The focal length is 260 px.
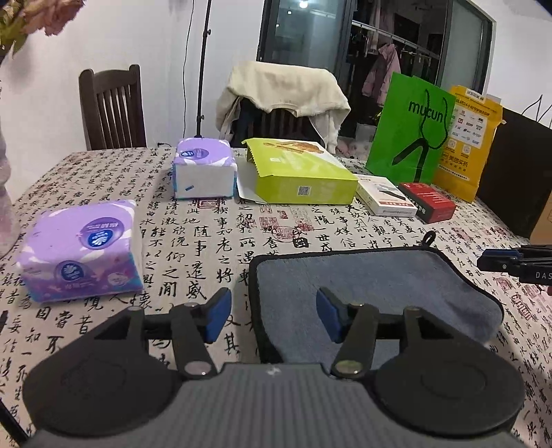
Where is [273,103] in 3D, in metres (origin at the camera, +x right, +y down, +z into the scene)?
(-0.003, -0.646, 1.213)

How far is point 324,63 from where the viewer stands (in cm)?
174.2

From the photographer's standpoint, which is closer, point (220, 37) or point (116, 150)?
point (116, 150)

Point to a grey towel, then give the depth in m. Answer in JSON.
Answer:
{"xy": [380, 286], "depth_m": 0.274}

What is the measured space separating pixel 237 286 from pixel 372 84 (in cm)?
317.3

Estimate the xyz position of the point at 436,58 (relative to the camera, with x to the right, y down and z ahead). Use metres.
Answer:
(2.021, -2.121, 2.184)

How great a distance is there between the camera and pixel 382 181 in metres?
0.520

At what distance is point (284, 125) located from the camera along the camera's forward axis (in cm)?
130.5

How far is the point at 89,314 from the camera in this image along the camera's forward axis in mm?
200

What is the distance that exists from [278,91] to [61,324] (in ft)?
4.327

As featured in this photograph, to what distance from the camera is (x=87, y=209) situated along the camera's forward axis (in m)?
0.230

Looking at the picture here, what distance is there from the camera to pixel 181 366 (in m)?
0.058

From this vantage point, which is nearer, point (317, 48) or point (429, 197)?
point (429, 197)

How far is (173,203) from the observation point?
1.271 feet

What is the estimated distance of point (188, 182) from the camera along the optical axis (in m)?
0.379

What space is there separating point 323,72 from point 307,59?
2.379ft

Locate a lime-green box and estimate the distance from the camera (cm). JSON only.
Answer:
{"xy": [300, 176], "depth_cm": 40.1}

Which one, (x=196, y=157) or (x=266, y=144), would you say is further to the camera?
(x=266, y=144)

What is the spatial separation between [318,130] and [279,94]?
11.60 inches
